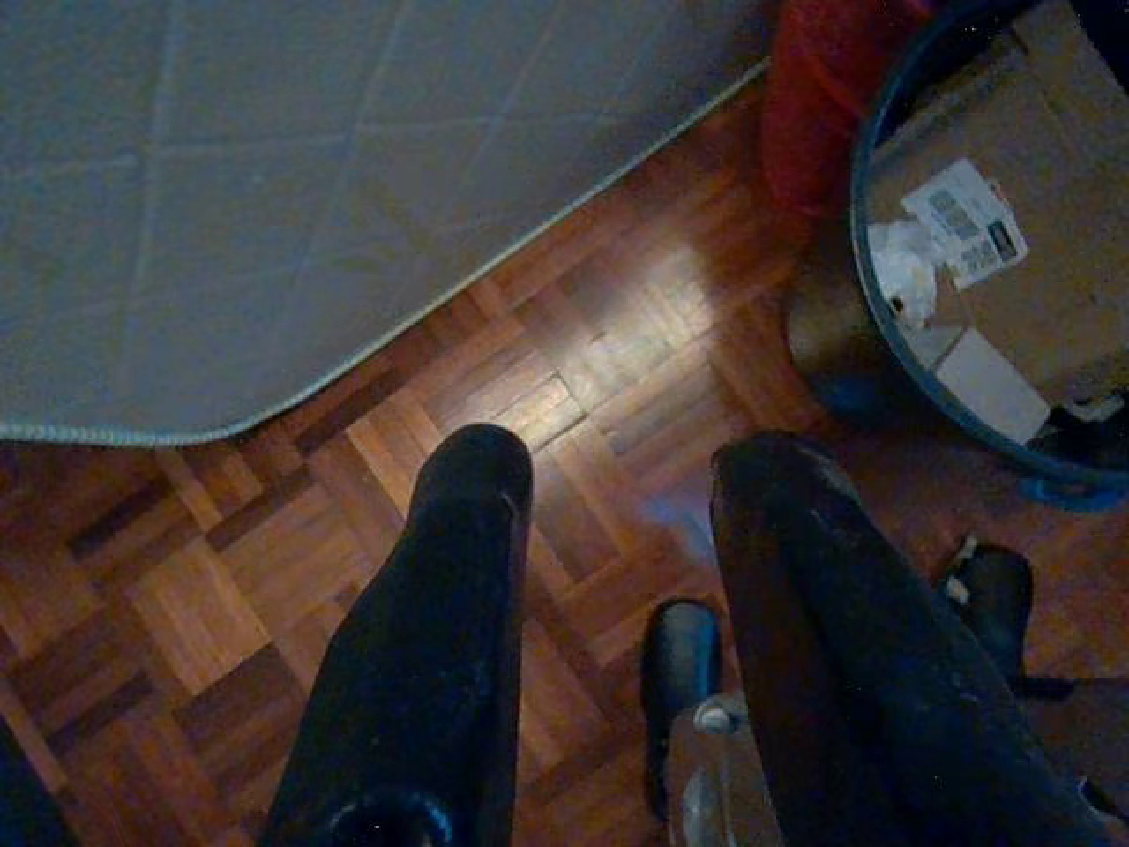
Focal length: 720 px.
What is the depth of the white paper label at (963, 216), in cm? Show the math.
Actual span ≈ 7.8 cm
Opposite edges: (935, 175), (998, 269)
Apparent span = √((998 − 935)² + (269 − 175)²) = 113 px
Depth = focal length × actual span / apparent span = 720 × 7.8 / 113 = 49.7 cm
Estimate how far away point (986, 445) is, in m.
0.390
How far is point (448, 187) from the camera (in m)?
0.481
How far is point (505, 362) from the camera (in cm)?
67.8
